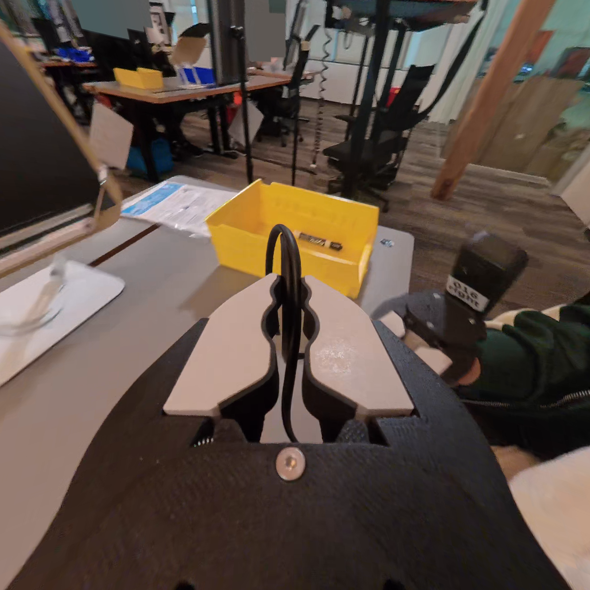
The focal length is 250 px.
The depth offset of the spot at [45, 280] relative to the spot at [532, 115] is -8 feet.
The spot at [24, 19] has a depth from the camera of 11 feet.
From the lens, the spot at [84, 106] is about 11 feet away.
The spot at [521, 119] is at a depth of 10 feet.
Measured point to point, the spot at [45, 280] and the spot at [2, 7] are 20 feet apart.
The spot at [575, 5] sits 10 feet from the camera.
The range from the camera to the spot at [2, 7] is 11 feet.
